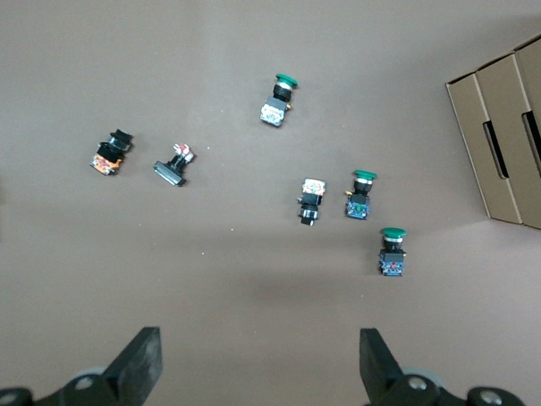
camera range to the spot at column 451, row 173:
0.579 metres
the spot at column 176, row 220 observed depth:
0.608 metres
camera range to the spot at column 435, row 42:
0.561 metres
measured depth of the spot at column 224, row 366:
0.629 metres
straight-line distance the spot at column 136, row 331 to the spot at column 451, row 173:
0.623 metres
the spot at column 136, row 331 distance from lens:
0.631 metres
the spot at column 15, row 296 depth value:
0.636 metres
